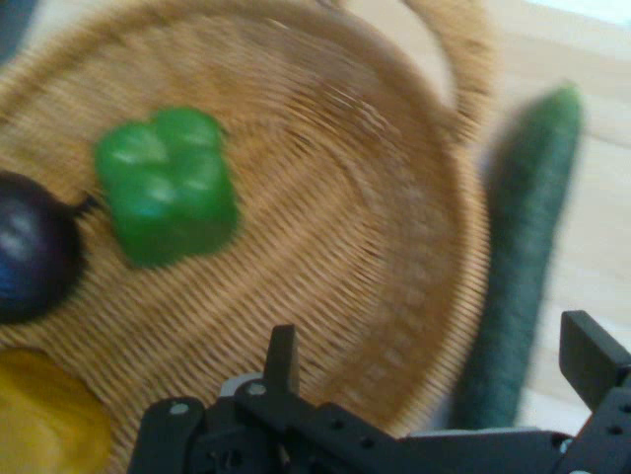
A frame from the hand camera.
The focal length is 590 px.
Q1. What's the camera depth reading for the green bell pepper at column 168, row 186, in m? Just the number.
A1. 0.265

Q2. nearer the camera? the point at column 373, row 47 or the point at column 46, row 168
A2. point at column 373, row 47

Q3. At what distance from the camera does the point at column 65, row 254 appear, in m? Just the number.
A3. 0.293

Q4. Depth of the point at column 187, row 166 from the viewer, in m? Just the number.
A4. 0.268

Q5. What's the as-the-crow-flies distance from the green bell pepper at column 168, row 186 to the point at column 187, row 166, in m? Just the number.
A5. 0.013

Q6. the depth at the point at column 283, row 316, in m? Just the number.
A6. 0.329

